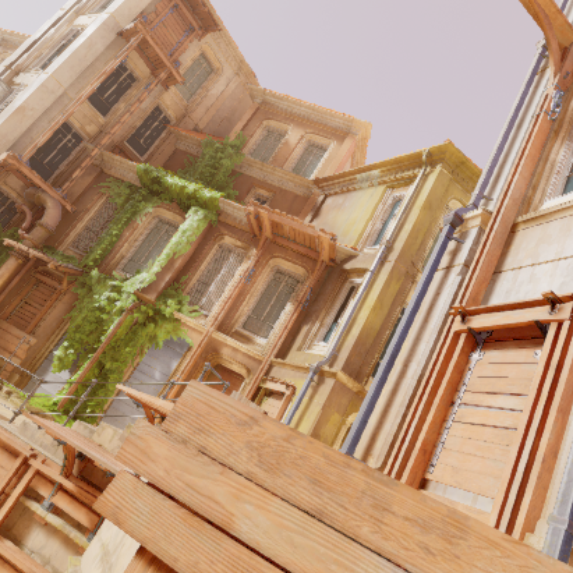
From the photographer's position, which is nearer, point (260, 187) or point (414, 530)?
point (414, 530)

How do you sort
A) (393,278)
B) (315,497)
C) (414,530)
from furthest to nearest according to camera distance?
(393,278) → (315,497) → (414,530)

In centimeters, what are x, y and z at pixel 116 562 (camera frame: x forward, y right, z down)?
(475, -186, 303)

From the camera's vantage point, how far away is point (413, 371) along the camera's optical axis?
5782 millimetres

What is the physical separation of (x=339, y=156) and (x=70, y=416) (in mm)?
16077

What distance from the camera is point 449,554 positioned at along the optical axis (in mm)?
1313

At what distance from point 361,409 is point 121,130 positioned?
1839 cm

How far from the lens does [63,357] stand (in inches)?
567

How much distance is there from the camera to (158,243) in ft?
56.1

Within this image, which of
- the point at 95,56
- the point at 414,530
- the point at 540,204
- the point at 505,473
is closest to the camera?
the point at 414,530

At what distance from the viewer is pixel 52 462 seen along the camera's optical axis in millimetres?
7550

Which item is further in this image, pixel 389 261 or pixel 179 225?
pixel 179 225

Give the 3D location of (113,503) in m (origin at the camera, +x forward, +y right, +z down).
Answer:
(1.64, -0.65, 0.82)

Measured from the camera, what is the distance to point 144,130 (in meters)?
21.1

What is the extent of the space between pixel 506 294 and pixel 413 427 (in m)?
2.14

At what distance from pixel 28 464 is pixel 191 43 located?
20419 millimetres

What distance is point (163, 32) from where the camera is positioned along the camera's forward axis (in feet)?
68.5

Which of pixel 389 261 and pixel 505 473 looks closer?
pixel 505 473

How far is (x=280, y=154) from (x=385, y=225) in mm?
7545

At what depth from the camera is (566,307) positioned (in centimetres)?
443

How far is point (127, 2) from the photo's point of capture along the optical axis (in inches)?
768

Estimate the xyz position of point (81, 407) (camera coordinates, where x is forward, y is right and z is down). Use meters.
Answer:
(13.58, -6.27, 3.75)

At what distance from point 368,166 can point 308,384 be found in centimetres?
920
